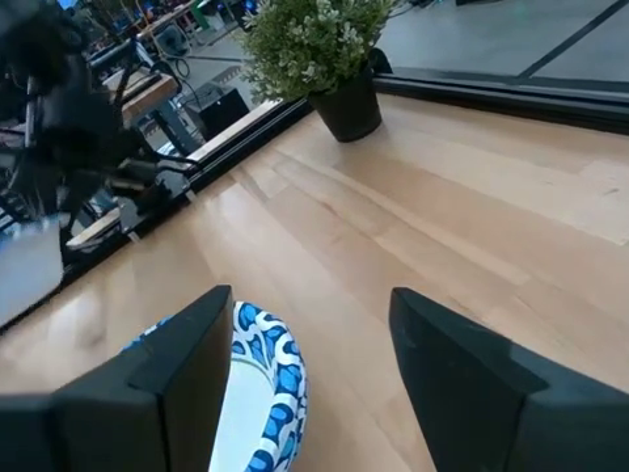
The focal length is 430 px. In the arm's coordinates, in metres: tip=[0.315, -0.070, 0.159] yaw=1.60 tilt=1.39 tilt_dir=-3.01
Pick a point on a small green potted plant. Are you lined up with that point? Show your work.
Small green potted plant: pixel (308, 41)
Going straight down, the gripper lands: below the image
Error right in the image ≈ 0.021 m
Error up in the image ≈ 0.393 m
Image right, in the arm's axes = (cos(yaw), sin(yaw)) = (cos(1.60), sin(1.60)) = (-0.029, 1.000)
Image up, in the arm's axes = (-sin(yaw), cos(yaw)) = (-1.000, -0.029)
Move = error right * image right + error up * image up = 0.021 * (-0.029, 1.000) + 0.393 * (-1.000, -0.029) = (-0.394, 0.010) m
Target = tip + move = (0.315, -0.070) + (-0.394, 0.010) = (-0.079, -0.060) m
Length of the move = sqrt((-0.394)^2 + 0.010^2) = 0.394 m
Lined up (within 0.02 m)? 0.394 >= 0.02, so no
